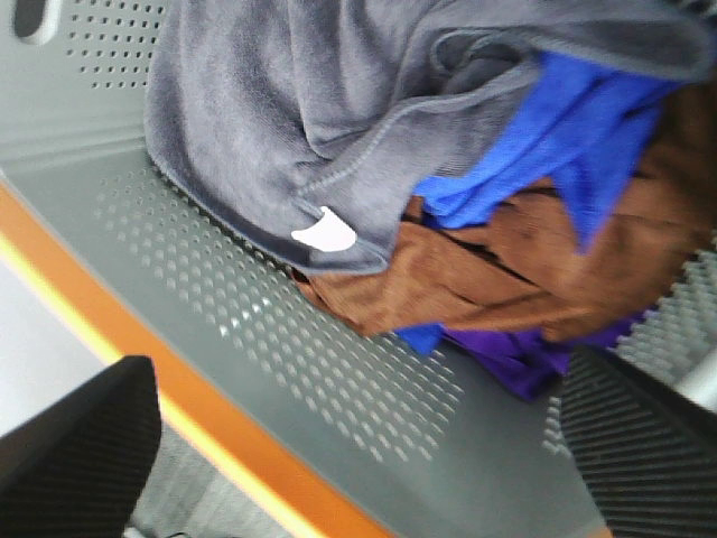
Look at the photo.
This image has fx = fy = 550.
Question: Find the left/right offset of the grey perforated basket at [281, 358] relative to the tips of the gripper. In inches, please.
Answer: Just about 1.5 in to the left.

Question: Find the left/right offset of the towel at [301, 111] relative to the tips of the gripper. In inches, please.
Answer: Just about 1.1 in to the left.

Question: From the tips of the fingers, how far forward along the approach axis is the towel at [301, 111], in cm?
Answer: 22.4 cm.

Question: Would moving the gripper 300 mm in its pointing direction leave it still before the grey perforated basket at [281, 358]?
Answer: Nope

